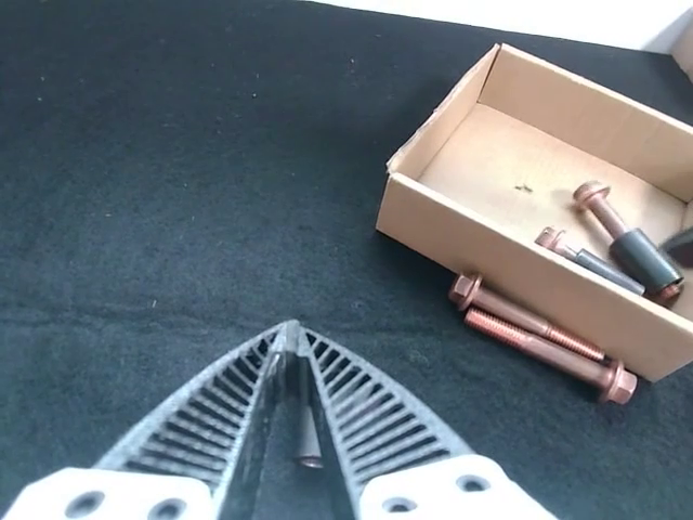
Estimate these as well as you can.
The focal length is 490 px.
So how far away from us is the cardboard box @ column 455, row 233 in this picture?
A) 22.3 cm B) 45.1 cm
A) 22.3 cm
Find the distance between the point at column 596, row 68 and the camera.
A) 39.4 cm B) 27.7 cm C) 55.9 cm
A) 39.4 cm
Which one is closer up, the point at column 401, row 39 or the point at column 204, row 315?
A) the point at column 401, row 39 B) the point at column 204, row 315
B) the point at column 204, row 315
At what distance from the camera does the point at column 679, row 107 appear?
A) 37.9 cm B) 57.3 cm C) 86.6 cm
A) 37.9 cm
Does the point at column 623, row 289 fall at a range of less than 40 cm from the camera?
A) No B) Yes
B) Yes
